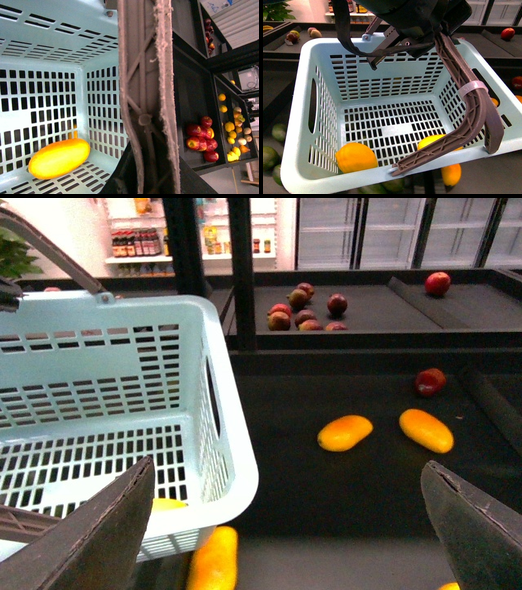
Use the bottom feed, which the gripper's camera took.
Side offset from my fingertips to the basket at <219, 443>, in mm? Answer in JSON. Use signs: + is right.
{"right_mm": -46}

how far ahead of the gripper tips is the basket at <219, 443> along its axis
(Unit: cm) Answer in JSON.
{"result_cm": 15.8}

